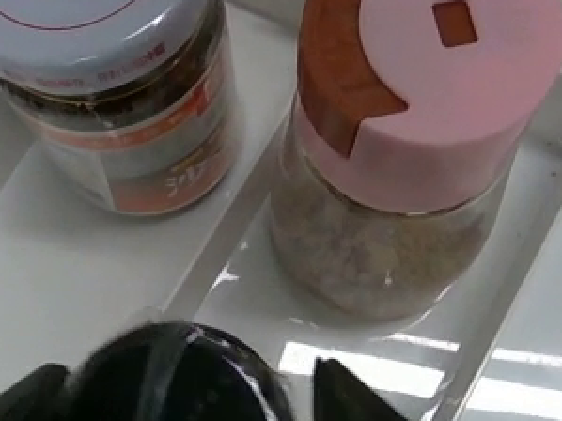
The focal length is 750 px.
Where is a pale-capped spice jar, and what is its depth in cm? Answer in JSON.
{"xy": [433, 21], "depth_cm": 12.6}
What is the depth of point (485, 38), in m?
0.12
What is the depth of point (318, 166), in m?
0.15
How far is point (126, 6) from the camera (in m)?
0.15
